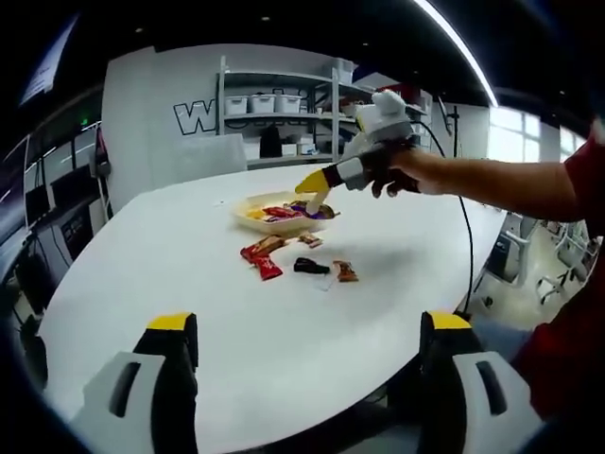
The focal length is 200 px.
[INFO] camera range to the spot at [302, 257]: 29.9 cm
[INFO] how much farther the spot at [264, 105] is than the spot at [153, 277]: 172.1 cm
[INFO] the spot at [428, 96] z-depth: 344.8 cm
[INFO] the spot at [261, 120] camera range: 233.7 cm
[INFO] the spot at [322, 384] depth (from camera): 13.3 cm
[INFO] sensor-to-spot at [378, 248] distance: 34.0 cm
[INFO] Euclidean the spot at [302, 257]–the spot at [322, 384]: 19.0 cm
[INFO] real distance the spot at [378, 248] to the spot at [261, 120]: 258.4 cm
